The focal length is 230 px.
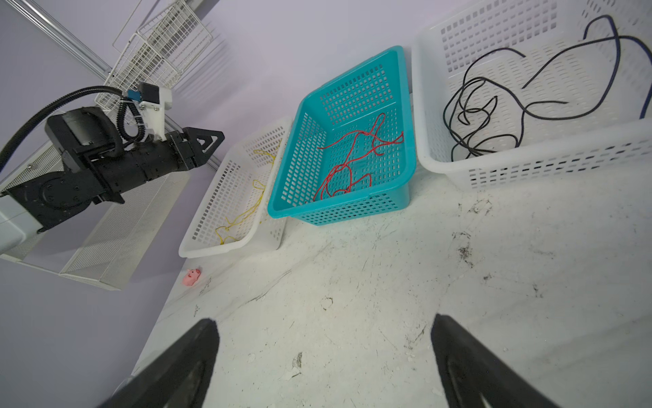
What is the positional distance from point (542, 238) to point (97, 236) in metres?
0.880

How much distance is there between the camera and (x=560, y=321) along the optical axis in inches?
8.82

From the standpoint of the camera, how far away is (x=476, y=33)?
0.423 m

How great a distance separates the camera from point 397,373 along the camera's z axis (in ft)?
0.895

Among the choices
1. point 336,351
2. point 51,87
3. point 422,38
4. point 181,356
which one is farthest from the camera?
point 51,87

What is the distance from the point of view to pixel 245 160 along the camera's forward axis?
2.330 ft

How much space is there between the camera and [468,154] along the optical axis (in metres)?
0.351

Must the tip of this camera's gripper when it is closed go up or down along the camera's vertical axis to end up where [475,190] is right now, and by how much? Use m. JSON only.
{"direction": "up", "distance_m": 0.060}

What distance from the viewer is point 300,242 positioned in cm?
47.8

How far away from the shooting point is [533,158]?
0.224m

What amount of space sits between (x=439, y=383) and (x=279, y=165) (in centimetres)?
41.4

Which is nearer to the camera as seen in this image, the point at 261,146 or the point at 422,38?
the point at 422,38

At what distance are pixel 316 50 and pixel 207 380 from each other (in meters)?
0.584

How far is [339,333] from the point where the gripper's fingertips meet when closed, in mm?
277

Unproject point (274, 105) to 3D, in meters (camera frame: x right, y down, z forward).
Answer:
(-0.138, -0.250, 0.669)

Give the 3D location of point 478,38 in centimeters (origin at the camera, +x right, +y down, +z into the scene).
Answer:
(29.3, -27.7, 42.7)

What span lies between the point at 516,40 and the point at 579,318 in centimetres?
43.4

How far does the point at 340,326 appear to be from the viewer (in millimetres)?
338

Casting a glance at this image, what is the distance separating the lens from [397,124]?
1.637 ft

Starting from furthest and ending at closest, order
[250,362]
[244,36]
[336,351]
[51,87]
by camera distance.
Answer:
[51,87] → [244,36] → [250,362] → [336,351]

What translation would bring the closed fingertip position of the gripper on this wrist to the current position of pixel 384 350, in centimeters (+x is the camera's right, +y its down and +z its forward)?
(8.1, 13.2, 19.7)

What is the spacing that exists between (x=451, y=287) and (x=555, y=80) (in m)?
0.343

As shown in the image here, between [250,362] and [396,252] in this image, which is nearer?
[396,252]

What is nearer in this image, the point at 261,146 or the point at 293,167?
the point at 293,167

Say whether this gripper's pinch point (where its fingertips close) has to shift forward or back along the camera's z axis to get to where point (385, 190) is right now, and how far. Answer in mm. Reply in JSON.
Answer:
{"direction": "forward", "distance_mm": 198}

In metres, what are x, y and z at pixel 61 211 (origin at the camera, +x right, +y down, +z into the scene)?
(-0.338, 0.018, 0.297)

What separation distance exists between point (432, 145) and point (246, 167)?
56.5 centimetres
